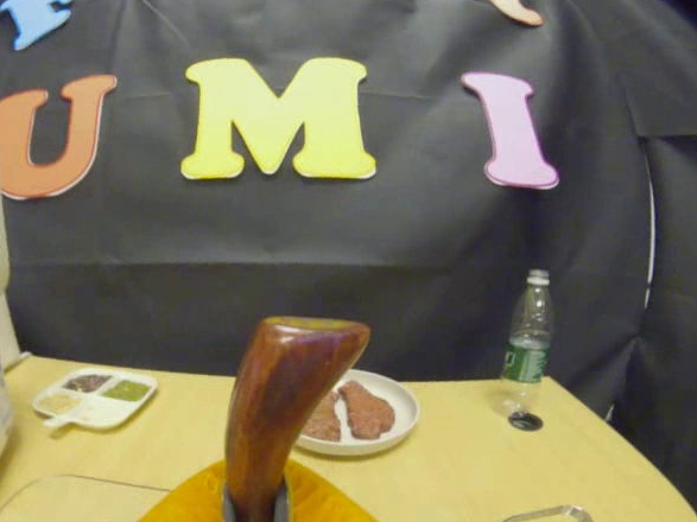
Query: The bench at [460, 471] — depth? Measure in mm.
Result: About 361 millimetres
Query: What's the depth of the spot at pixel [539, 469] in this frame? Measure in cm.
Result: About 35.6 centimetres
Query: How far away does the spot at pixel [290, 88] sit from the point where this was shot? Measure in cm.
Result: About 70.0 centimetres
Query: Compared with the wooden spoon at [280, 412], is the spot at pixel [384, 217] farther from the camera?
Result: Yes
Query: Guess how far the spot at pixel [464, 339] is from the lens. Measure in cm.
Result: About 79.0 centimetres
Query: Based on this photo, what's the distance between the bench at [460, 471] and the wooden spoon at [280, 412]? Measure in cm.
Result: About 37.7 centimetres
